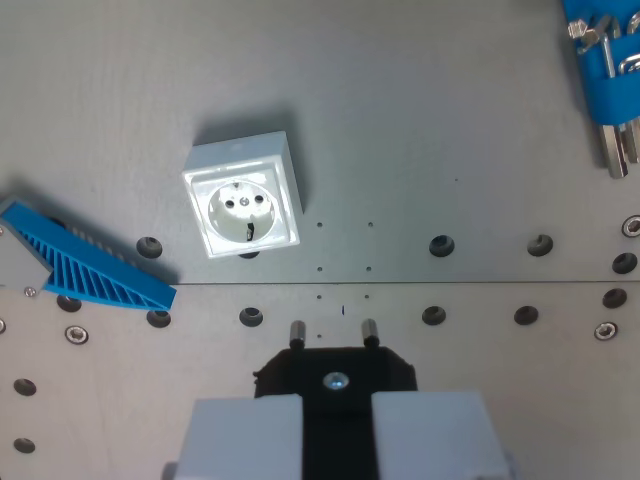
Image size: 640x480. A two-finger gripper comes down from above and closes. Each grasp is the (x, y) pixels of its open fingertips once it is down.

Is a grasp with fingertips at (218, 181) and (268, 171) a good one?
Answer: No

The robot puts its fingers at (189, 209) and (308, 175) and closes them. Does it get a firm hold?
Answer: Yes

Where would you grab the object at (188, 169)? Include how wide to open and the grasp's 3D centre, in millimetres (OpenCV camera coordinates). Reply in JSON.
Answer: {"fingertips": [[185, 201], [309, 180]], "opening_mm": 83, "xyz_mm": [-48, -36, 394]}

